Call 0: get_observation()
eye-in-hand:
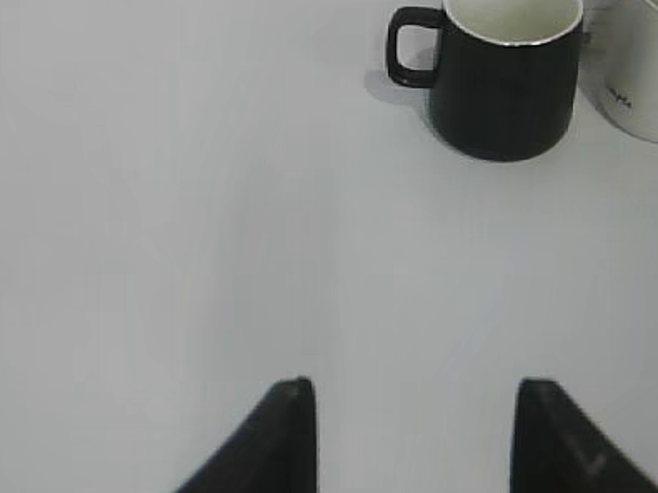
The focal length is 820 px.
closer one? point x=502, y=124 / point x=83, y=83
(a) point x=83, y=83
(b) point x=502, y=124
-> b
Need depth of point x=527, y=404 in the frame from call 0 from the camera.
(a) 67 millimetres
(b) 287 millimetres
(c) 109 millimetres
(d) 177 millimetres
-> c
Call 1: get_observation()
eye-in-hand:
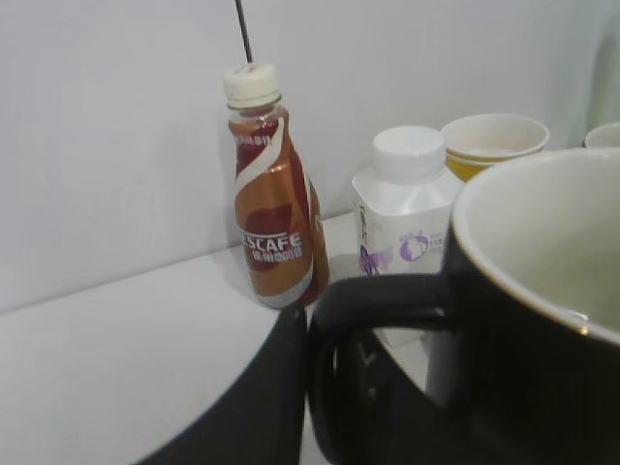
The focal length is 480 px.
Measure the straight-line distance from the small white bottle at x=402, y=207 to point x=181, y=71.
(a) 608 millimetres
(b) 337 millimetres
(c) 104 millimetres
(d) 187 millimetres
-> d
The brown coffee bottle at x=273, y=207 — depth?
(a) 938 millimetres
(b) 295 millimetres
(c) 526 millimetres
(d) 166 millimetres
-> b
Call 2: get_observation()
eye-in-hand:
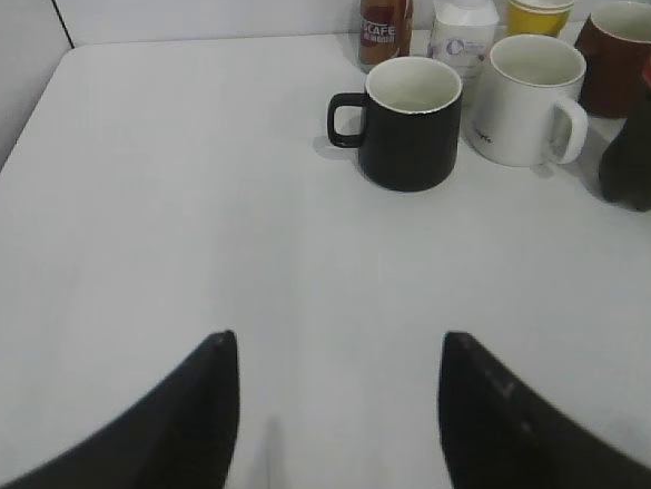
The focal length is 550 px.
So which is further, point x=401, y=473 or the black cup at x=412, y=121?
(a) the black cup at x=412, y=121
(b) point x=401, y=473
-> a
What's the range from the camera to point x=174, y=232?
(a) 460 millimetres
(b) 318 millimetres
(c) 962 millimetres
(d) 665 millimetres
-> a
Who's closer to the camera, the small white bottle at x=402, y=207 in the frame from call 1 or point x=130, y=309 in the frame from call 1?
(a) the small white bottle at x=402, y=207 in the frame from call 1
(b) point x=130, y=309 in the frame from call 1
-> a
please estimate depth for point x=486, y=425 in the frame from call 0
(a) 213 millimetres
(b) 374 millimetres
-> b
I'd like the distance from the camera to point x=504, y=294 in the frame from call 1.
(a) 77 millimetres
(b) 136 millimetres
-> a
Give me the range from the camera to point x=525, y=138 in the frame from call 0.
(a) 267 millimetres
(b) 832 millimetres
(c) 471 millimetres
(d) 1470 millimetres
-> c
